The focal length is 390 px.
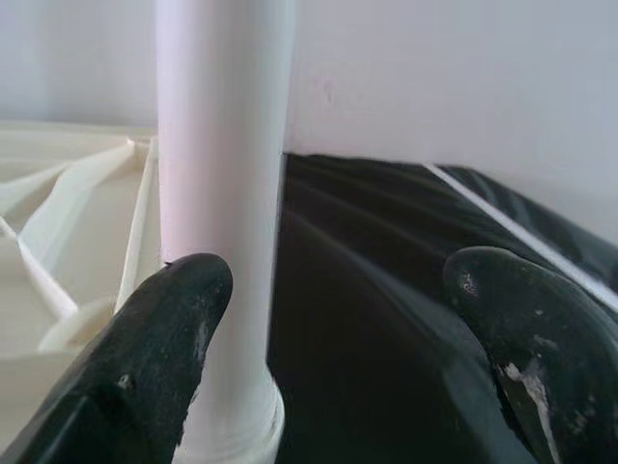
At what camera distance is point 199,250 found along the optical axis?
0.119 meters

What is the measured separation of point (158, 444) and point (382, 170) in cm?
55.5

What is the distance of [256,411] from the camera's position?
0.158 metres

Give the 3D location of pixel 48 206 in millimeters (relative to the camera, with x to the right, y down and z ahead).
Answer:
(-217, -17, 325)

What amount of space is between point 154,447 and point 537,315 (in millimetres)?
68

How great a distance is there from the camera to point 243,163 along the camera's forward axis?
0.374 ft

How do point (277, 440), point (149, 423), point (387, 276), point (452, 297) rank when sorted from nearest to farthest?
point (149, 423) < point (452, 297) < point (277, 440) < point (387, 276)

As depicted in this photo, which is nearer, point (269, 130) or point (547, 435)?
point (547, 435)

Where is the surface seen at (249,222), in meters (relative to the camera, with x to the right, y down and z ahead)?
(-0.019, -0.001, 0.122)

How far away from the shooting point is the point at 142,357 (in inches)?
2.40

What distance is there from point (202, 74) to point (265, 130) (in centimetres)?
2.3

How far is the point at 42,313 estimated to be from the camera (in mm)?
219

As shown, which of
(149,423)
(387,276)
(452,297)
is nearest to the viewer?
(149,423)

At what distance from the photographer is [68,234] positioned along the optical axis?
0.303m

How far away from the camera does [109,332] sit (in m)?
0.064

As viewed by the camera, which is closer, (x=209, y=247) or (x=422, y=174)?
(x=209, y=247)

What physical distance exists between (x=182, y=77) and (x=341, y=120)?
507 millimetres

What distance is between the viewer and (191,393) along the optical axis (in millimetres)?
73

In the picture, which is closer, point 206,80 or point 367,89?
point 206,80

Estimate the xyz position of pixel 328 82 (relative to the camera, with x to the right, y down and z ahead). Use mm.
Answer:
(28, -208, 563)

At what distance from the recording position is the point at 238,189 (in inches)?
4.57

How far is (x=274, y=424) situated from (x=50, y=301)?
150 mm

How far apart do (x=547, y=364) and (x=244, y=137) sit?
8.9cm
